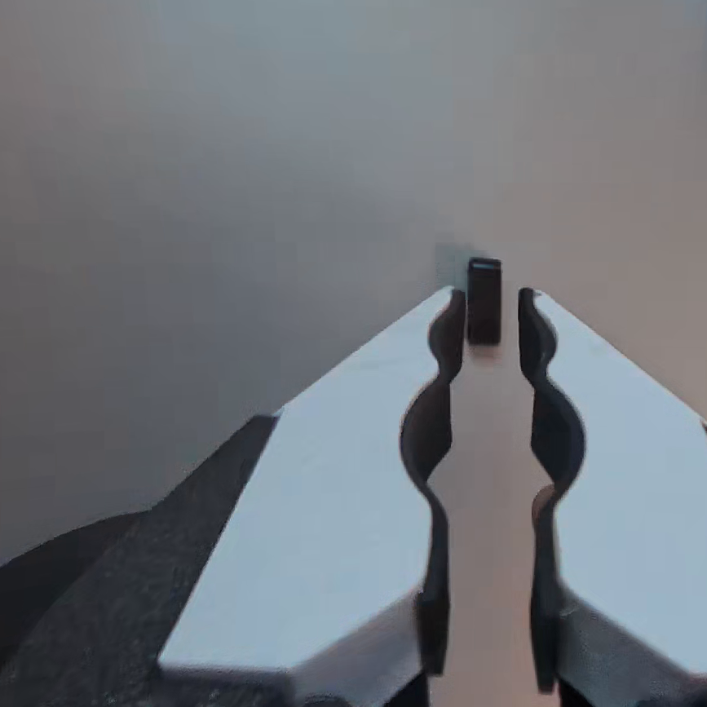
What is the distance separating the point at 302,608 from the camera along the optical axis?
72 mm

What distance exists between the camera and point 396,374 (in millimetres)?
106

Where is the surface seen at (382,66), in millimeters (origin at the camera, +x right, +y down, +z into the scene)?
(10, -79, 183)

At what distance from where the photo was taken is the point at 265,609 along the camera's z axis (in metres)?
0.072

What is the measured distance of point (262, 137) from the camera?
182 millimetres

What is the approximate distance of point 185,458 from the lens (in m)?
0.172

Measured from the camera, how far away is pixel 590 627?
0.065 m

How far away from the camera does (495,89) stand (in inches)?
7.16

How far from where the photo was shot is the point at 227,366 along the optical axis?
0.574 feet

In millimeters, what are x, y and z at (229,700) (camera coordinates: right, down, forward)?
(-10, 32, 65)

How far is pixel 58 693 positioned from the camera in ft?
0.226
